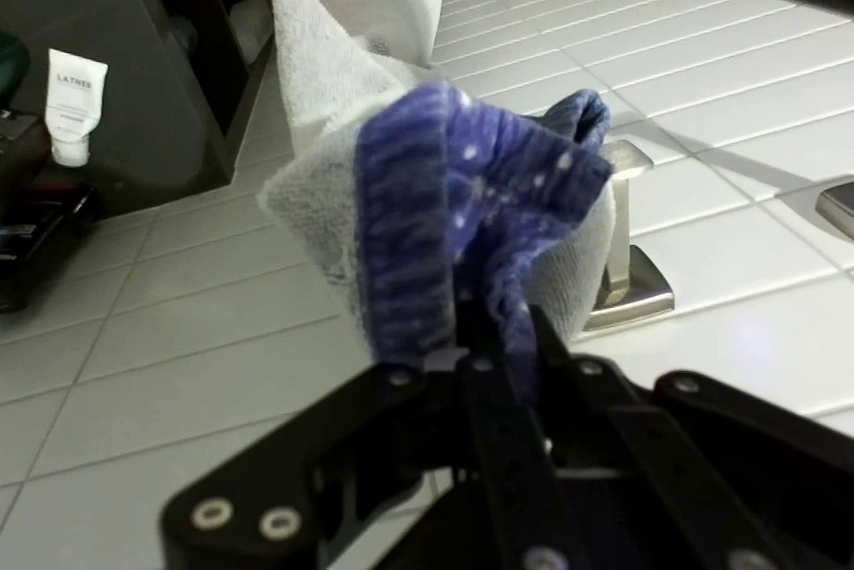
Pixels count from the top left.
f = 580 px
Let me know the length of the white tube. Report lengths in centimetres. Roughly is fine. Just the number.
10
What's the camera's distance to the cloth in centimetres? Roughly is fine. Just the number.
14
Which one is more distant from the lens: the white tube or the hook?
white tube
